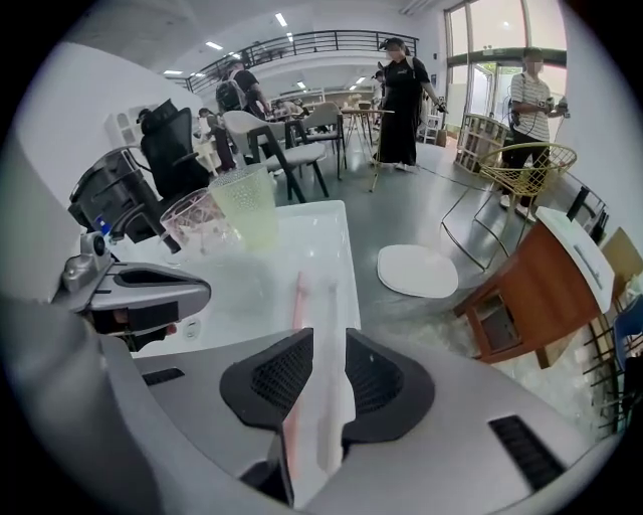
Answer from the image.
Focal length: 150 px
[INFO] estimated depth of the surface at (371,230): 0.90m
[INFO] the pink toothbrush z distance from camera: 0.15m
[INFO] distance from the counter at (301,231) to the surface at (211,149): 3.98m
